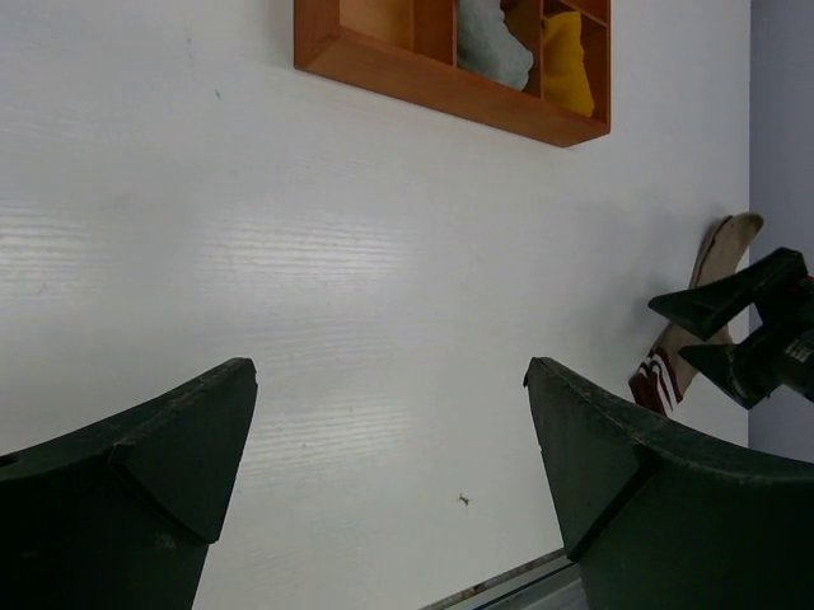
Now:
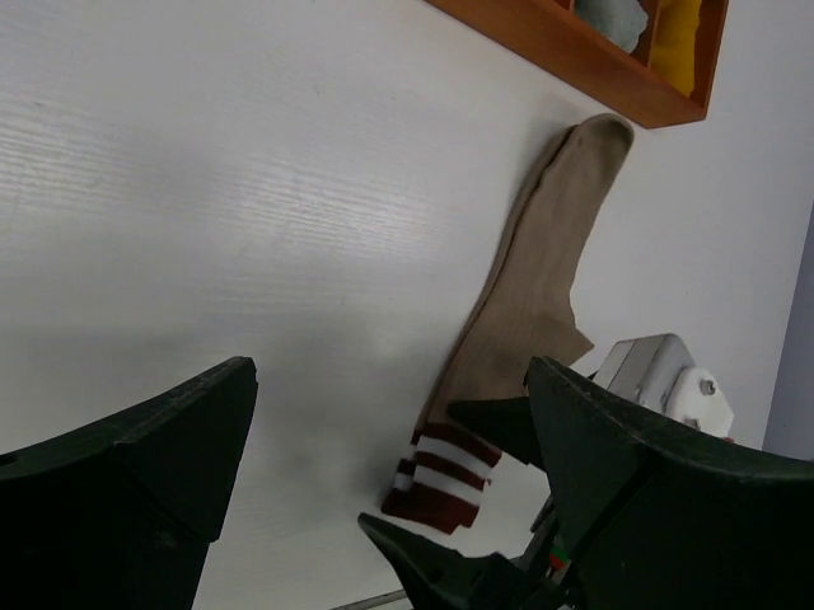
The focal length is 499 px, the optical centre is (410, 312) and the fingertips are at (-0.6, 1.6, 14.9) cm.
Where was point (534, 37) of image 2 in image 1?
[427, 88]
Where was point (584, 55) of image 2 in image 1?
[479, 98]
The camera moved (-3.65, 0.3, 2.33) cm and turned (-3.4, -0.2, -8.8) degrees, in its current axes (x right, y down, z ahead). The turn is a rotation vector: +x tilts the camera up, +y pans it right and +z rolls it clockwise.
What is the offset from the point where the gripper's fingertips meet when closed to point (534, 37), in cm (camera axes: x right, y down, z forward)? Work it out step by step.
Match in image 1: (427, 88)
Lens distortion: small
Corrected for the turn = (427, 88) rotated by (3.4, 0.2, 8.8) degrees = (467, 57)
Disparity in x = 467 - 534 = -67 px
Pixels from centre = 467 - 410 = 57 px
Depth = (focal length × move right - pixels from centre × move ahead) / disparity = (499 × (-3.65) - 57 × 2.33) / (-67) = (-1821.35 - 132.81) / (-67) = -1954.16 / (-67) = 29.2 cm
Right of the camera ≈ 7.3 cm
Down from the camera ≈ -16.3 cm
From the fingertips = (right, down, depth) - fingertips = (7.3, -16.3, 29.2) - (-0.6, 1.6, 14.9) = (7.9, -17.9, 14.3) cm
Between the fingers? no
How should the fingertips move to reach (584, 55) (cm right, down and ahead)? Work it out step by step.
Match in image 1: (479, 98)
Lens distortion: small
Corrected for the turn = (479, 98) rotated by (3.4, 0.2, 8.8) degrees = (518, 76)
Disparity in x = 518 - 584 = -66 px
Pixels from centre = 518 - 410 = 108 px
Depth = (focal length × move right - pixels from centre × move ahead) / disparity = (499 × (-3.65) - 108 × 2.33) / (-66) = (-1821.35 - 251.64) / (-66) = -2072.99 / (-66) = 31.4 cm
Right of the camera ≈ 11.1 cm
Down from the camera ≈ -16.4 cm
From the fingertips = (right, down, depth) - fingertips = (11.1, -16.4, 31.4) - (-0.6, 1.6, 14.9) = (11.7, -18.0, 16.5) cm
Between the fingers? no
